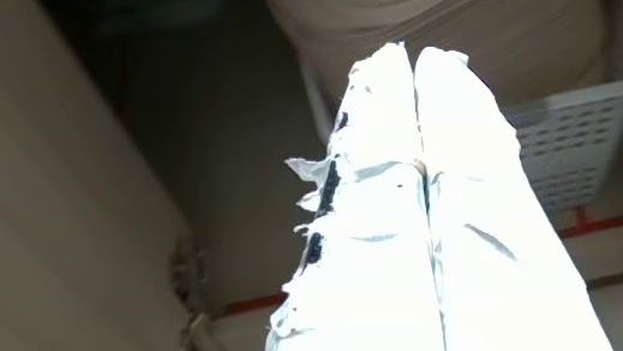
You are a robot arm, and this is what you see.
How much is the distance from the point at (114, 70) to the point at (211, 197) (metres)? 0.229
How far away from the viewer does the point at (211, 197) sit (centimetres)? 80.9
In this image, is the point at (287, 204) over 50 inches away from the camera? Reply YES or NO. NO.
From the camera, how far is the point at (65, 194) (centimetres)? 45.8
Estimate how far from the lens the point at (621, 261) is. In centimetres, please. 70.9
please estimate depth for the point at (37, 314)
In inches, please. 15.8
